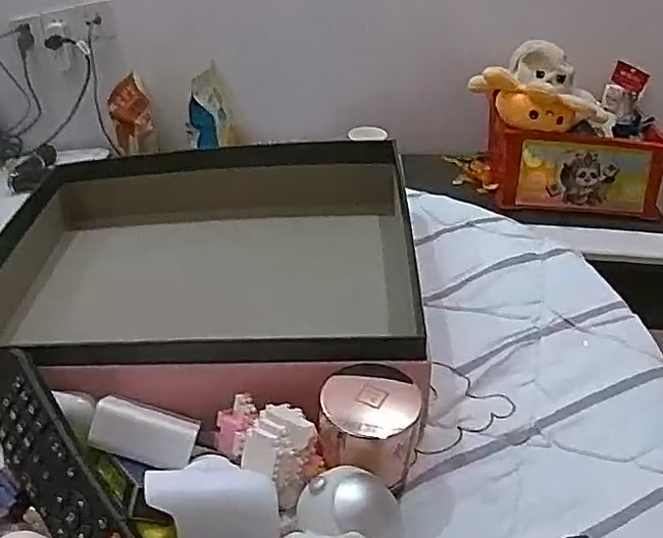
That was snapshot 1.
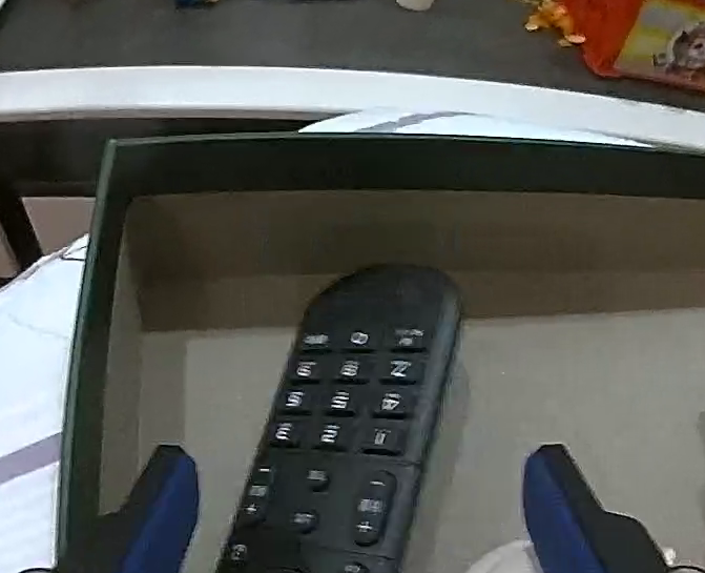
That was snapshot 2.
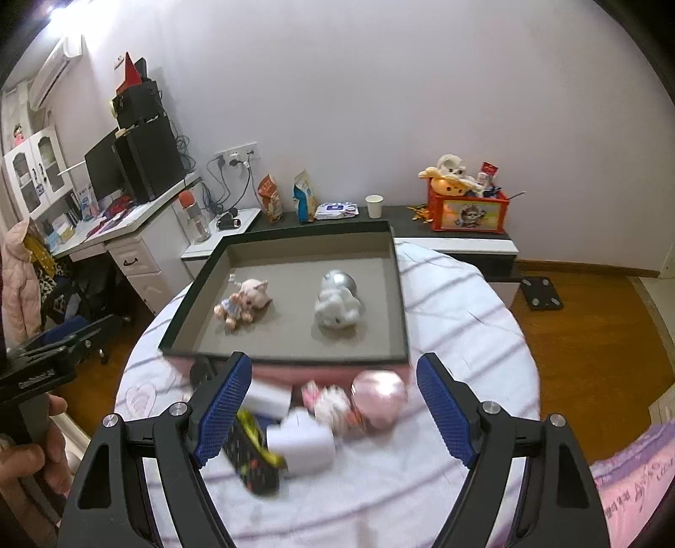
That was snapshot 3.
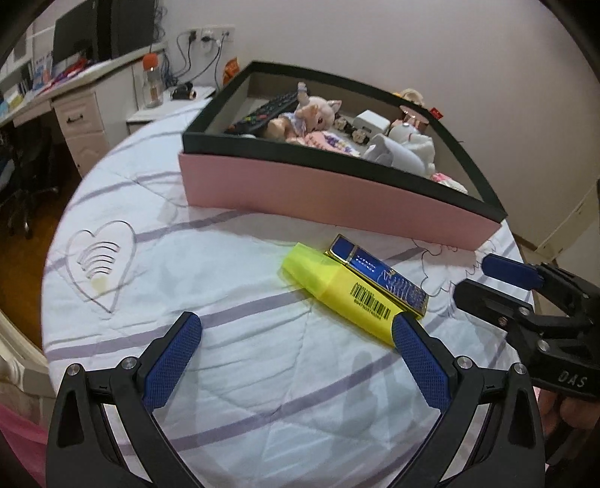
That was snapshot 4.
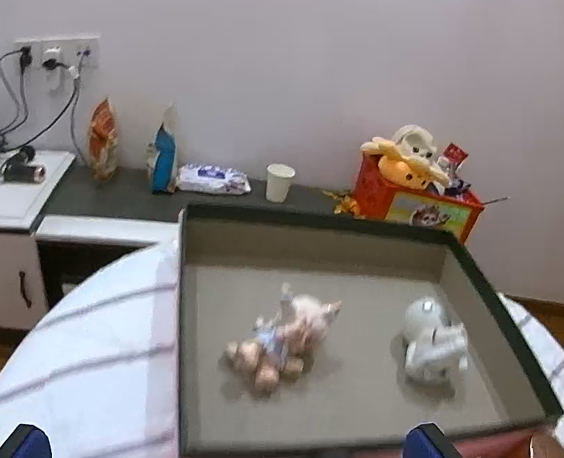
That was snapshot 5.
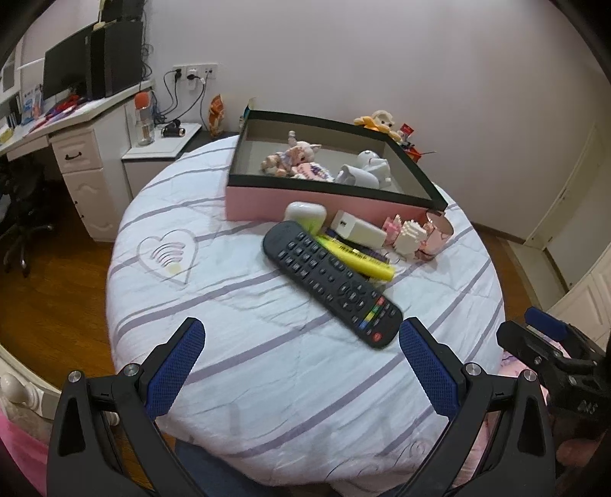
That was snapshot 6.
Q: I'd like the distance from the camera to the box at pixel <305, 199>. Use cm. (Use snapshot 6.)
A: 24.6 cm
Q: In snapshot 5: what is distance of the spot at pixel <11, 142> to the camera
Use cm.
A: 107.6 cm
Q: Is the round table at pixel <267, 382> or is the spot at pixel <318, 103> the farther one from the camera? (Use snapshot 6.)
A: The spot at pixel <318, 103>
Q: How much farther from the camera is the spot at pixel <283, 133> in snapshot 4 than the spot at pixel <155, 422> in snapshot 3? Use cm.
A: 12.7 cm
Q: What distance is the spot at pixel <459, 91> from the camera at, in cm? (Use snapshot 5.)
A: 119.4 cm
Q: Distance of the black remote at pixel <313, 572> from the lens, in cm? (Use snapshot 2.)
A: 12.7 cm
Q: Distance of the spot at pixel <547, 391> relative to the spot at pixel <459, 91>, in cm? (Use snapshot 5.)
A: 112.1 cm
